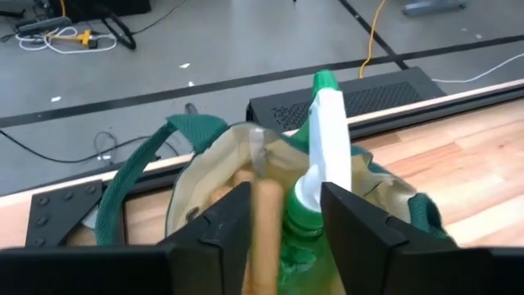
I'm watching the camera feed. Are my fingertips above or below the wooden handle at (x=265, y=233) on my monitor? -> above
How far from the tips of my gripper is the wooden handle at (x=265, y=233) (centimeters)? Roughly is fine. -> 5 centimeters
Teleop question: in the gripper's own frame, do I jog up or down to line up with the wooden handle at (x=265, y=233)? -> down
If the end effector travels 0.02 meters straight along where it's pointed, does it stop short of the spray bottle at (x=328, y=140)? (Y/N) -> Y
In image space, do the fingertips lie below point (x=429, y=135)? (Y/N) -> Y
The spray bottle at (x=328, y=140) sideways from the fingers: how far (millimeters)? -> right by 24 millimeters
